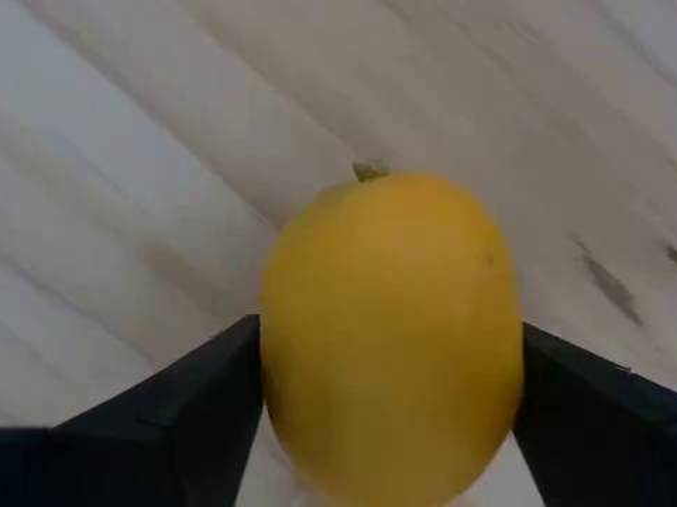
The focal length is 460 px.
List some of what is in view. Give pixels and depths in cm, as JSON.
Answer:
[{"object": "yellow-orange fruit", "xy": [388, 331], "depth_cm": 7.8}]

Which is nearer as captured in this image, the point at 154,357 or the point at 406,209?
the point at 406,209

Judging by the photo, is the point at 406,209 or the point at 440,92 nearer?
the point at 406,209

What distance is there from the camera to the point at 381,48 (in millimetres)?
116

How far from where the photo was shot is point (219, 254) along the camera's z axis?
12.3cm

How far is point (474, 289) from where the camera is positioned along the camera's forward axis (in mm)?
79

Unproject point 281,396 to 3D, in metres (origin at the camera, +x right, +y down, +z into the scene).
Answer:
(-0.011, 0.028, 0.088)

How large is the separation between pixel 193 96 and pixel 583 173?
0.342 feet

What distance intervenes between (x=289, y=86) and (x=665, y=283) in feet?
0.382

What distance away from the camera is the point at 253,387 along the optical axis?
0.092m

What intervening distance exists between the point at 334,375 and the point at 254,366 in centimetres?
2.0

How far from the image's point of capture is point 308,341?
83mm

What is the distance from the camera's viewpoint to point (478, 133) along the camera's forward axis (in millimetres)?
120

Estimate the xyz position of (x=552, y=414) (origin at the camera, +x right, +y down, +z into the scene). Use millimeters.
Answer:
(37, 28, 79)

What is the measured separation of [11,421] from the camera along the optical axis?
12.9 cm

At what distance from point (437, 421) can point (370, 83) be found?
0.083m

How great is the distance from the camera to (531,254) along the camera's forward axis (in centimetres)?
12.5
